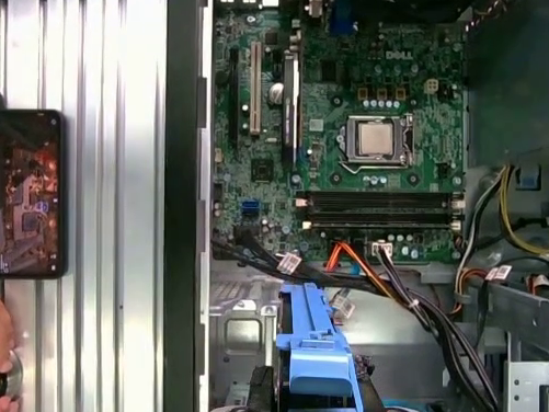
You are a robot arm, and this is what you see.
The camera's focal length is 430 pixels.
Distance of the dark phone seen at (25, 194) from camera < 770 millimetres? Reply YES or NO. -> YES
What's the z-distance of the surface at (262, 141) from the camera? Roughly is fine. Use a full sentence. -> The camera is separated from the surface at (262, 141) by 419 millimetres.
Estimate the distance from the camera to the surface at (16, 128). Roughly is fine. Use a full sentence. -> From where the picture was taken, the surface at (16, 128) is about 426 millimetres away.
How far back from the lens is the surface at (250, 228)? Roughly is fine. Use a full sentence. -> Judging by eye, the surface at (250, 228) is 414 millimetres from the camera.
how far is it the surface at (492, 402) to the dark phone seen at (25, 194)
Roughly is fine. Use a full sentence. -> The estimated distance from the dark phone seen at (25, 194) to the surface at (492, 402) is 446 millimetres.
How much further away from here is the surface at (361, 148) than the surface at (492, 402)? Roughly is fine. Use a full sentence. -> The camera's distance to the surface at (361, 148) is greater than its distance to the surface at (492, 402) by 107 millimetres.
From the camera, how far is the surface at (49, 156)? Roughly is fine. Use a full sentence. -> The surface at (49, 156) sits 426 millimetres from the camera.
